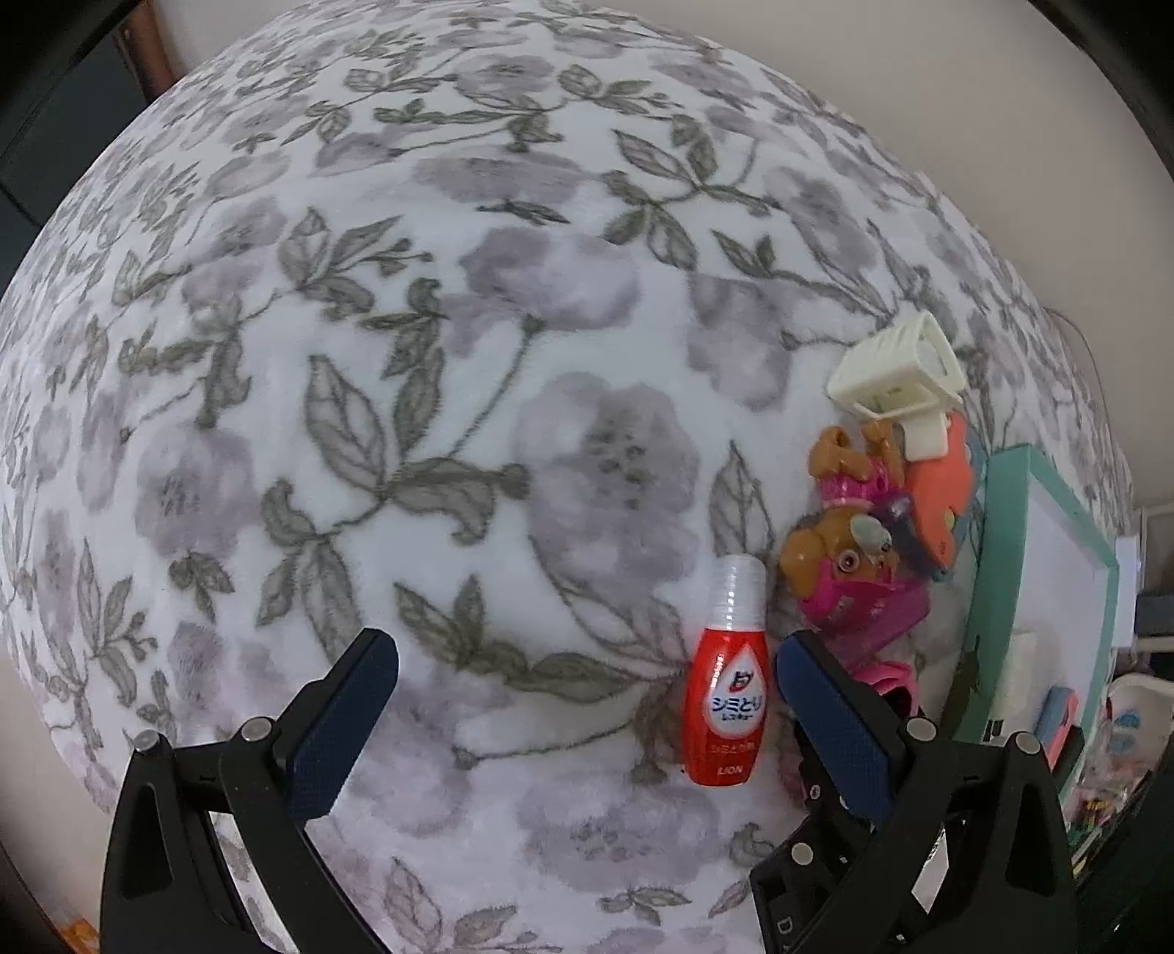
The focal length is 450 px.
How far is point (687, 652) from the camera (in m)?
0.142
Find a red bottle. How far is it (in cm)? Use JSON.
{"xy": [727, 690], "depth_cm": 12.4}
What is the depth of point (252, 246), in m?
0.142
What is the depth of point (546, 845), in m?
0.126
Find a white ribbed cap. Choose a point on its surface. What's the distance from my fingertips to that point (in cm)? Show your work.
Where the fingertips would meet: at (583, 621), depth ≈ 13.1 cm
White ribbed cap: at (739, 577), depth ≈ 13.2 cm
Forward = object depth - fingertip depth = 13.2 - 13.1 = 0.1 cm
Right of the fingertips ≈ 4.8 cm
Down from the fingertips ≈ -1.2 cm
Distance = sqrt(forward^2 + right^2 + down^2) = sqrt(0.1^2 + 4.8^2 + (-1.2)^2) = 4.9 cm
